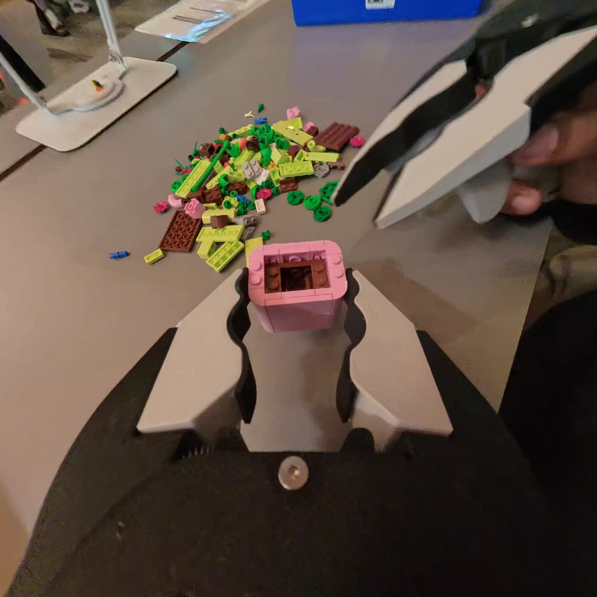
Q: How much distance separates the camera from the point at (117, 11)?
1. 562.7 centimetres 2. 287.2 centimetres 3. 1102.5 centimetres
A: 2
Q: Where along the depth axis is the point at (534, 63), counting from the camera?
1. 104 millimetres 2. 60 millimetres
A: 1
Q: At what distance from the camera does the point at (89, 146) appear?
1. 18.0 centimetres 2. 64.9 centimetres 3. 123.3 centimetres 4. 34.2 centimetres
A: 4
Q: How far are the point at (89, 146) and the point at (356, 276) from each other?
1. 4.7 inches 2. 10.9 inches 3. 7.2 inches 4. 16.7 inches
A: 4
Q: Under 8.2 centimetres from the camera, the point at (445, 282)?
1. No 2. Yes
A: 1
